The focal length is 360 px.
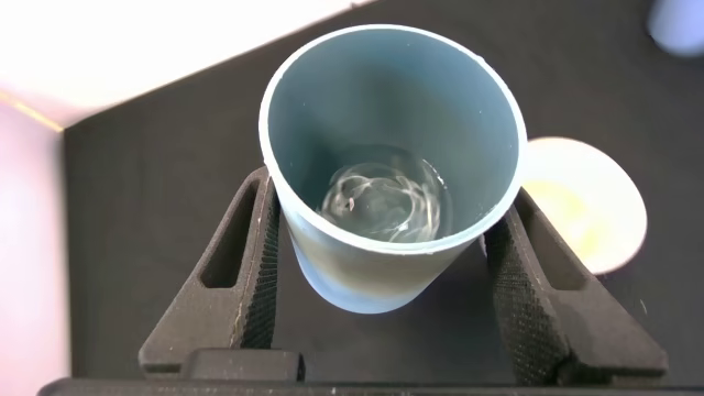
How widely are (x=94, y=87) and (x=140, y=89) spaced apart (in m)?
0.048

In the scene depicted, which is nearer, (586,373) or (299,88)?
(586,373)

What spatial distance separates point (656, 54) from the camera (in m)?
0.334

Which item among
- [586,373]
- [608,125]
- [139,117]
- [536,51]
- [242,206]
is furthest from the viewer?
[139,117]

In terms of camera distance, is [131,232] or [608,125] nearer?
[608,125]

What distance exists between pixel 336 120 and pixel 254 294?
7.6 cm

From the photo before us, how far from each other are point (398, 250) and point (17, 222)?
16.91 inches

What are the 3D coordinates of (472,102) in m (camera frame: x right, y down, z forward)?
(0.040, -0.029, 0.110)

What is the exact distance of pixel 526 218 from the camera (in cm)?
10.3

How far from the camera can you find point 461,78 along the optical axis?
0.108 metres

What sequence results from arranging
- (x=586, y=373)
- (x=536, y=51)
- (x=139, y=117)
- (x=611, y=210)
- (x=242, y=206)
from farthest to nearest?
(x=139, y=117) > (x=536, y=51) > (x=611, y=210) > (x=242, y=206) > (x=586, y=373)

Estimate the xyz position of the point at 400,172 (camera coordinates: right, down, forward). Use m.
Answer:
(0.024, -0.010, 0.152)

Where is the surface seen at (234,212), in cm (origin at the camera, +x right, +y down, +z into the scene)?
(-3.1, 0.5, 10.1)

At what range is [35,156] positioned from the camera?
0.403 meters

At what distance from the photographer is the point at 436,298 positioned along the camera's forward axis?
0.291m

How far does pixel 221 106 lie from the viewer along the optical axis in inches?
16.28

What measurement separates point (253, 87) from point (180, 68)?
102 millimetres

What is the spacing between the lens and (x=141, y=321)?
1.083 ft

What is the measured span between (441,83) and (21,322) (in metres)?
0.394

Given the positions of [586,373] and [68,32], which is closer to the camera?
[586,373]

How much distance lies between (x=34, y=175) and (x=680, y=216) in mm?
618

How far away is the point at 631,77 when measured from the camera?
328 millimetres

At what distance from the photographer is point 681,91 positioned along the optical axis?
314mm
